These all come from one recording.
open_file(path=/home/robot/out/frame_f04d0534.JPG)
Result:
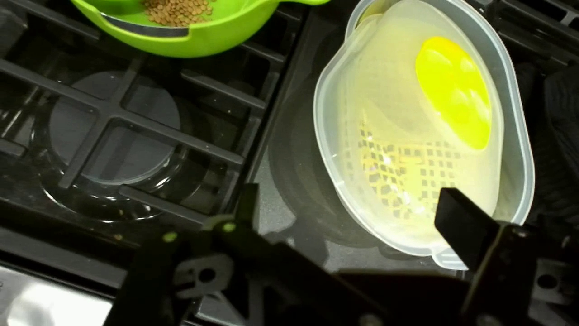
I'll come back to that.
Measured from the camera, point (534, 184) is 30.1 cm away.
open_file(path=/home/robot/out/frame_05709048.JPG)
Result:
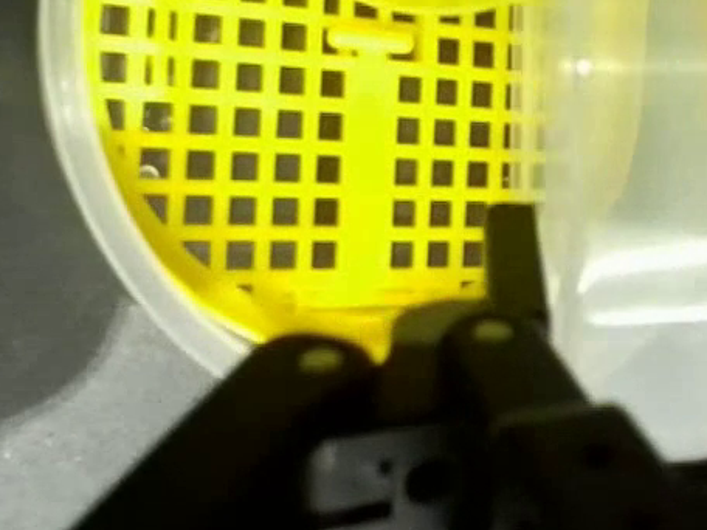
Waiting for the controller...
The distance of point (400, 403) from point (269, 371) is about 1.5 cm.
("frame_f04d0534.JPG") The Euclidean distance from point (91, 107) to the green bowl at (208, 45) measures 12.1 cm.
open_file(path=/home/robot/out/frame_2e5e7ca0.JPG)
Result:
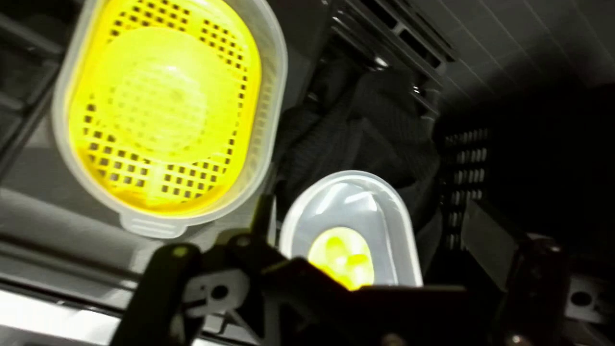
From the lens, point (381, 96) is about 47.9 cm away.
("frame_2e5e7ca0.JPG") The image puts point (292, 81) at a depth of 44.1 cm.
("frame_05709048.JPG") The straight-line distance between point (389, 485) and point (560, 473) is 2.9 cm.
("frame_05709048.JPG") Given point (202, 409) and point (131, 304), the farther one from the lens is point (131, 304).
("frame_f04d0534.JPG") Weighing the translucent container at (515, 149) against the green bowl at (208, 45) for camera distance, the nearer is the green bowl.
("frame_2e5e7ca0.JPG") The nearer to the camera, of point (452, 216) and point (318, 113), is point (318, 113).
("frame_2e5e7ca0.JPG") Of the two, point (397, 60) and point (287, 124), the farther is point (397, 60).
